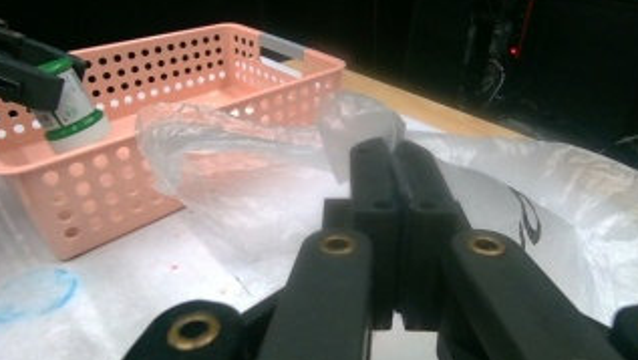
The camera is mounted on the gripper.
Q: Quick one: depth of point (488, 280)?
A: 6.2 centimeters
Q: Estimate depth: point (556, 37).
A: 170.0 centimeters
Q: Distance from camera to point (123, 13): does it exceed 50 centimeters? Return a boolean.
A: true
